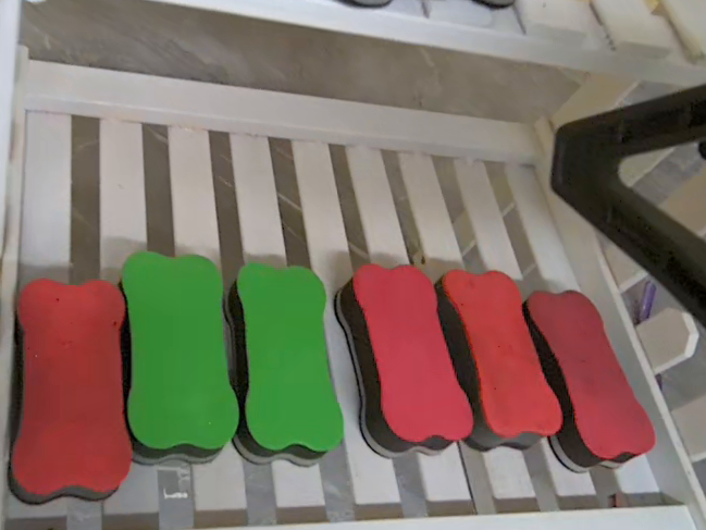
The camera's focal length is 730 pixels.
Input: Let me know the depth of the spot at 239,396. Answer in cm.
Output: Around 26.7 cm.
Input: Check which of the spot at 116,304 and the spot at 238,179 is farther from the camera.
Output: It's the spot at 238,179.
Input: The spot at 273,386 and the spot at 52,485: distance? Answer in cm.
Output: ~8.4 cm
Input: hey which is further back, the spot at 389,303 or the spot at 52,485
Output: That's the spot at 389,303.
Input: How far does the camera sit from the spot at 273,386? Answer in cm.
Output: Approximately 26.7 cm.
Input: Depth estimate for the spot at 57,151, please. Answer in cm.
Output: Roughly 29.4 cm.
